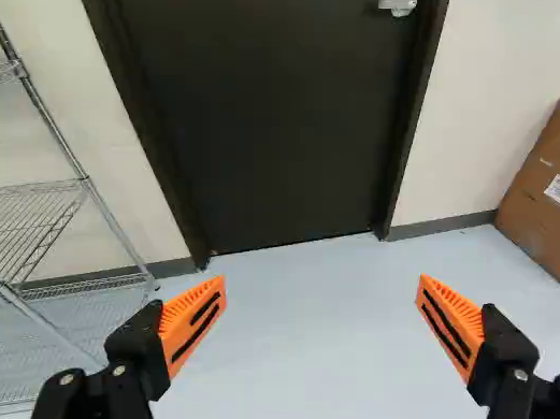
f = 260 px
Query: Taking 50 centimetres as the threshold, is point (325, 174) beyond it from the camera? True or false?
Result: true
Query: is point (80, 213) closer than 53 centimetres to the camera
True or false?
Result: false
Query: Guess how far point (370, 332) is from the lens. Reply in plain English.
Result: 89.6 centimetres from the camera.
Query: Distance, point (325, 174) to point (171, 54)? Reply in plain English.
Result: Best guess: 67.1 centimetres.
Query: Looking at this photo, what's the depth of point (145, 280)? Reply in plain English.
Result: 117.0 centimetres from the camera.
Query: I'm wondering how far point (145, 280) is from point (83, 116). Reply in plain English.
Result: About 66.1 centimetres apart.
